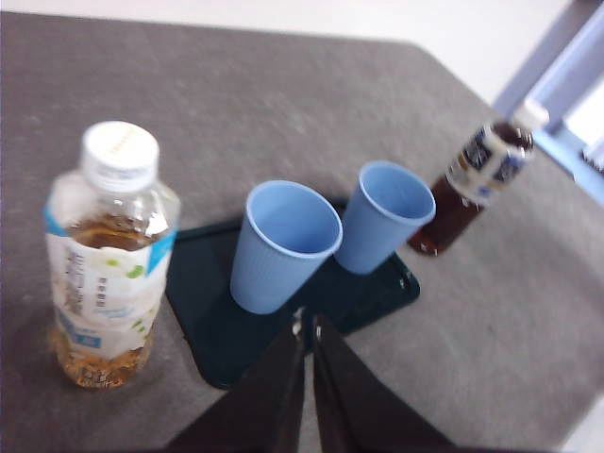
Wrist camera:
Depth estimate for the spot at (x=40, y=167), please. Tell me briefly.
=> Seen from the camera, the spot at (x=40, y=167) lies at a depth of 42.9cm.
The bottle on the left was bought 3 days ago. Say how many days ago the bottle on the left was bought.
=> The bottle on the left was bought 3 days ago.
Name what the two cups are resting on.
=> a dark tray
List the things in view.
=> There are two blue cups, a dark tray, a clear bottle of amber liquid with a white cap, a dark brown bottle with a pale label and a white cap, and a dark gripper on a brownish-grey table.
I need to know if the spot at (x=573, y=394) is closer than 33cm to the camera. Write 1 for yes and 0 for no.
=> 0
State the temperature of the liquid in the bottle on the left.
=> I can't tell the liquid's temperature from a photo.
